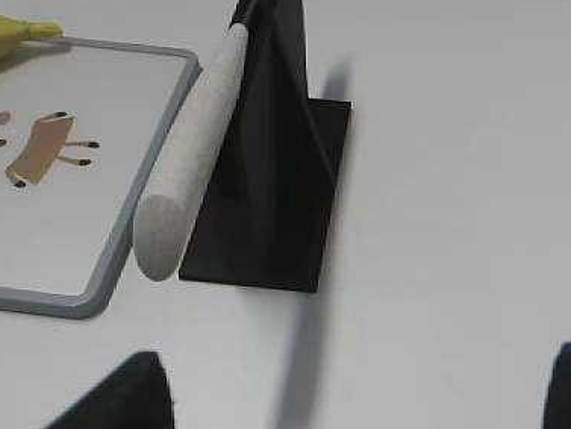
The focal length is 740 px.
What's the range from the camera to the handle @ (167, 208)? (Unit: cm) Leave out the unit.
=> 25
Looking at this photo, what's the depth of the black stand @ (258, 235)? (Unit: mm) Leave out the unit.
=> 381
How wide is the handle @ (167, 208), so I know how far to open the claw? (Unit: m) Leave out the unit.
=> 0.02
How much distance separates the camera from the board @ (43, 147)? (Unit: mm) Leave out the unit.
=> 462
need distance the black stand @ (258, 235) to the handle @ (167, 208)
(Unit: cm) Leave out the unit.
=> 13
